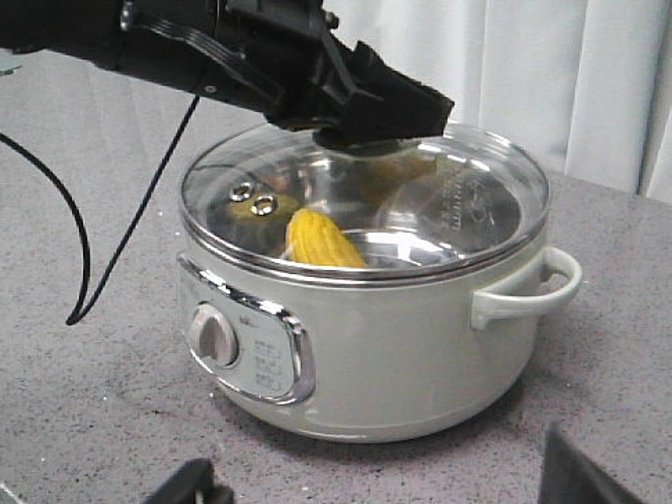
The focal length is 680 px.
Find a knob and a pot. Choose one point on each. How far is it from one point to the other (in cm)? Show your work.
Knob: at (211, 335), depth ≈ 39.5 cm
Pot: at (390, 349), depth ≈ 37.3 cm
Offset in the image plane ≈ 10.3 cm
Depth offset = 39.5 - 37.3 = 2.2 cm
Distance = sqrt(offset in the image plane^2 + depth offset^2) = sqrt(10.3^2 + 2.2^2) = 10.5 cm
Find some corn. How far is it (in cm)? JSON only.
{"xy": [315, 241], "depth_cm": 47.4}
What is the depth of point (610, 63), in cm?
68.6
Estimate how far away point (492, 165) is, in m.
0.484
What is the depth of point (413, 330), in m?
0.368
